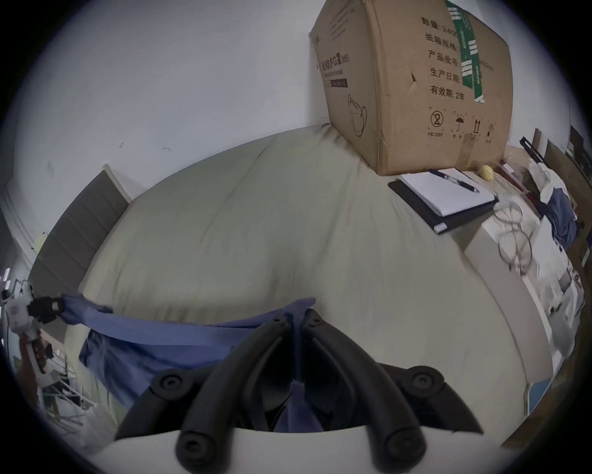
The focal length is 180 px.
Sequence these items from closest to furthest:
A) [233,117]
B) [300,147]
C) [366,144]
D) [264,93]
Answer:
[366,144] < [300,147] < [264,93] < [233,117]

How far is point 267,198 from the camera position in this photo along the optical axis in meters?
0.382

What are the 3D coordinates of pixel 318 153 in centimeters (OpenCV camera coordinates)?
(7.0, -25.5, 49.5)

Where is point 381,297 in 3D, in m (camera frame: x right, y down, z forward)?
(0.105, 0.073, 0.190)

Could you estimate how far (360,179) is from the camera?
36.1 cm

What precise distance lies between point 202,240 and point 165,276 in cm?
11.4

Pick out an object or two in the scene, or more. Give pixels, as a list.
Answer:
- cloth (167,333)
- yellow ball (486,172)
- pen (454,180)

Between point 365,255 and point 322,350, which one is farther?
point 365,255

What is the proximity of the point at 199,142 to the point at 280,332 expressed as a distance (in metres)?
1.036

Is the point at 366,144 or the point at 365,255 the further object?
the point at 366,144

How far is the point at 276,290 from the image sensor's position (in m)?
0.230

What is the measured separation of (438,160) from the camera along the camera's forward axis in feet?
1.015

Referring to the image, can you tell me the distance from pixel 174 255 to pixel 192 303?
0.153 metres

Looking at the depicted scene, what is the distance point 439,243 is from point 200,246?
1.422 feet

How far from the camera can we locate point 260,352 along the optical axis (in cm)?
6.4

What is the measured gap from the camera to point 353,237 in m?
0.260

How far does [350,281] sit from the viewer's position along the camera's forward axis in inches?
8.44

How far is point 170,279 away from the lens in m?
0.286
